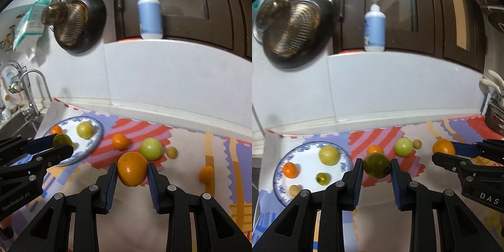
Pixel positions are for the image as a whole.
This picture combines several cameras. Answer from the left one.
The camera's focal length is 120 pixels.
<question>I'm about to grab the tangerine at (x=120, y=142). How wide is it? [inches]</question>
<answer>Maybe 1.7 inches.</answer>
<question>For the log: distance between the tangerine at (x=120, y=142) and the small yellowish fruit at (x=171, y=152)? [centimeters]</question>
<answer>Just about 11.7 centimeters.</answer>
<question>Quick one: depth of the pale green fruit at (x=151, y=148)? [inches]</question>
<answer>Roughly 9.6 inches.</answer>
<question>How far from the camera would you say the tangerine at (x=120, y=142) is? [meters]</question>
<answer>Roughly 0.271 meters from the viewpoint.</answer>
